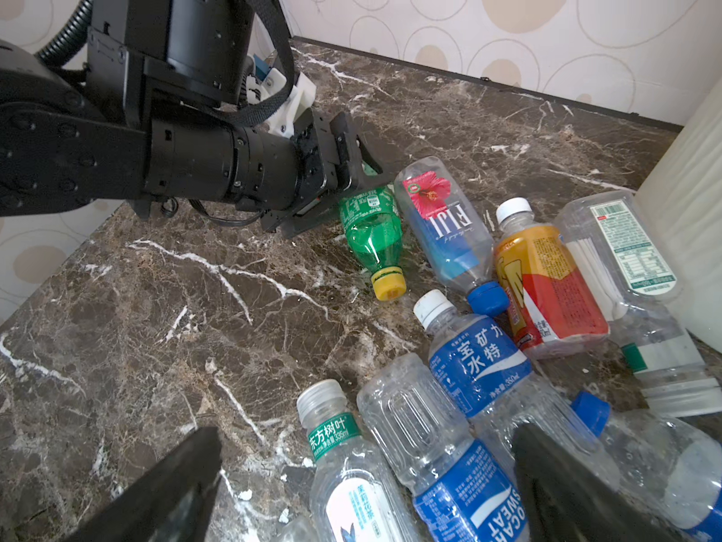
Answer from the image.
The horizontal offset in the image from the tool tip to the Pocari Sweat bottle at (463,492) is 2.4 inches to the right.
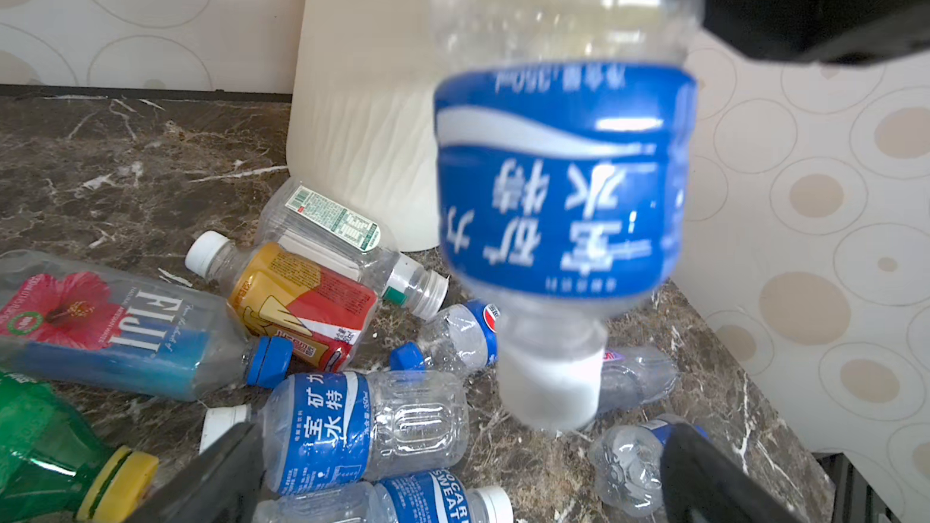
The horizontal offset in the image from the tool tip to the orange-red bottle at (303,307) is 4.2 inches to the left.
